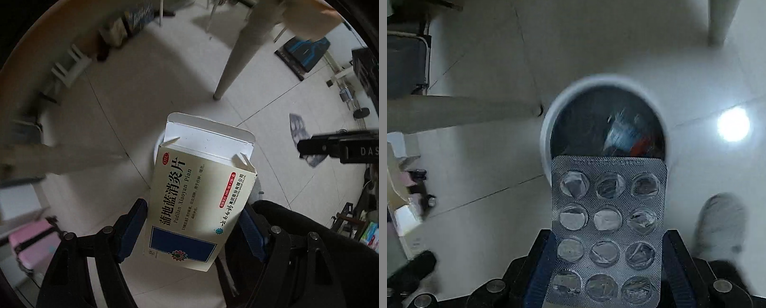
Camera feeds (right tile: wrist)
The estimated depth of the surface at <460, 306> from the camera is 7 centimetres.
As far as I can tell, the surface at <629, 97> is 42 centimetres from the camera.
Along the camera's viewing axis, the surface at <444, 48> is 82 centimetres out.
The surface at <634, 250> has a depth from the camera of 12 centimetres.
Relative to the camera, the surface at <605, 203> sits at a depth of 13 centimetres.
The surface at <675, 77> appears at a camera distance of 49 centimetres.
The surface at <528, 285> sits 8 centimetres from the camera.
